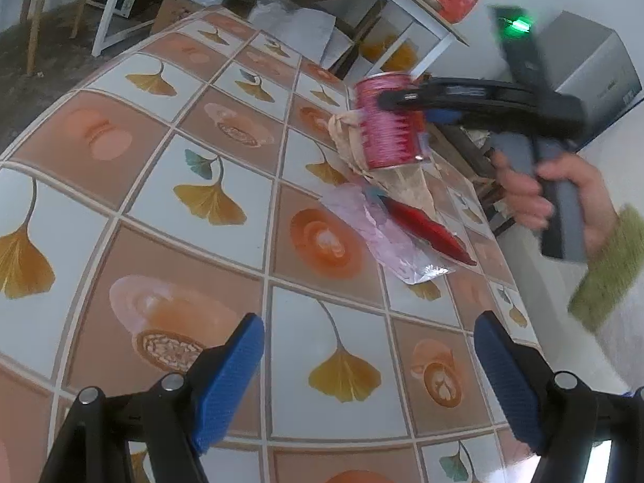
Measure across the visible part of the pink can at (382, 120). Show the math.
Real span ≈ 5.7 cm
Edge pixels: (360, 124), (422, 114)
Apparent span = sqrt((422 - 360)^2 + (124 - 114)^2) = 63 px
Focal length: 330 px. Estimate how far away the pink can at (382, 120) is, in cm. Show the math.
Distance = focal length * real span / apparent span = 330 * 5.7 / 63 = 29.9 cm
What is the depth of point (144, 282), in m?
0.131
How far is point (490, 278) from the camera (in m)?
0.421
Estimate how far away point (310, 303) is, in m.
0.200
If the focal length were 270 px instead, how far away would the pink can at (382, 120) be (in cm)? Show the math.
Distance = focal length * real span / apparent span = 270 * 5.7 / 63 = 24.4 cm
